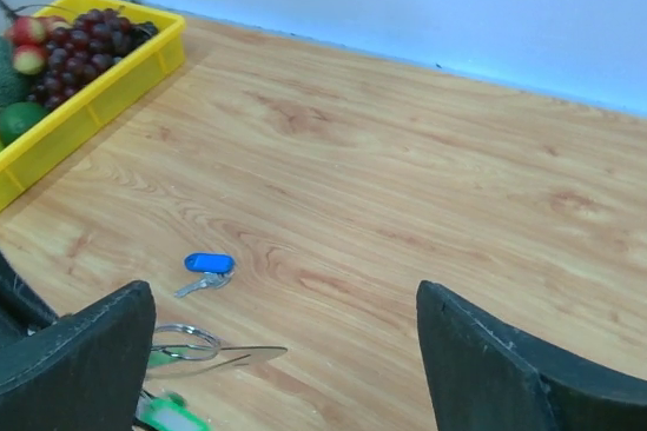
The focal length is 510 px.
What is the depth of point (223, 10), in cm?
80.6
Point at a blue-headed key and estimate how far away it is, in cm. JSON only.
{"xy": [202, 263], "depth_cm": 48.7}
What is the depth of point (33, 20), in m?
0.62
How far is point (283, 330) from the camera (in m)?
0.44
